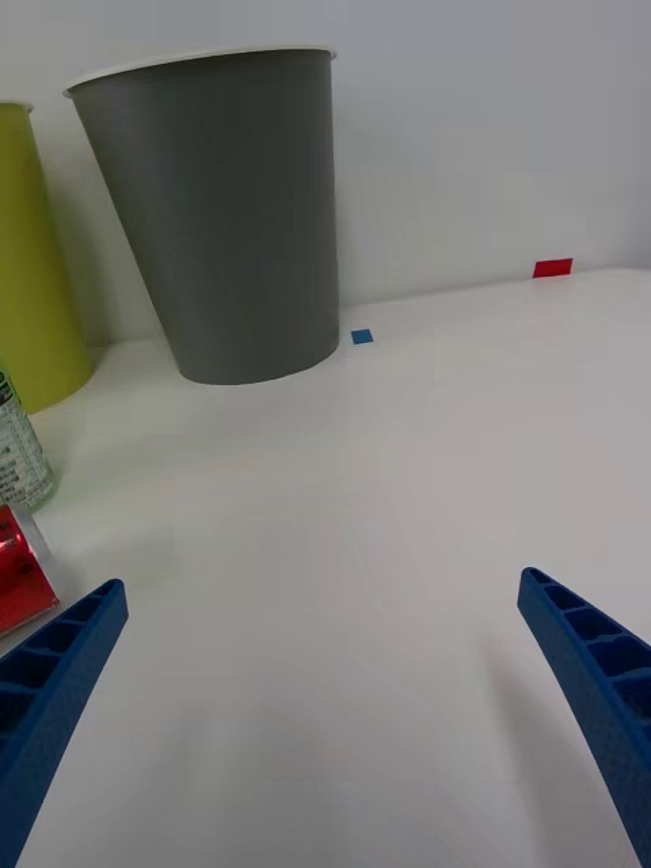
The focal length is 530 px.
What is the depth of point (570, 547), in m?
0.243
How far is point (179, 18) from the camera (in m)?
0.465
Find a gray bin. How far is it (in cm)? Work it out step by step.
Position in the image: (227, 197)
Edges: (198, 56), (221, 382)
Apparent size = √((221 − 198)² + (382 − 56)²) = 327 px
Actual size ≈ 23.0 cm
Depth = focal length × actual size ÷ apparent size = 530 × 23.0 ÷ 327 = 37.3 cm
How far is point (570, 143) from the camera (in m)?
0.554
